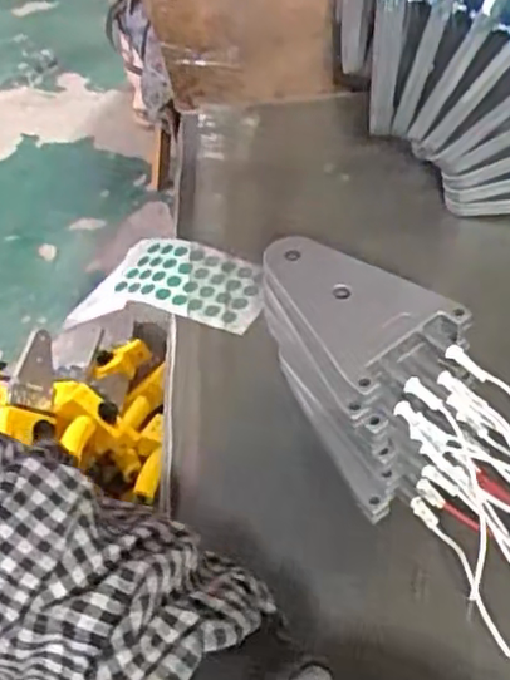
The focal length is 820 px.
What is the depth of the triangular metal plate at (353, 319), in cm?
38.9
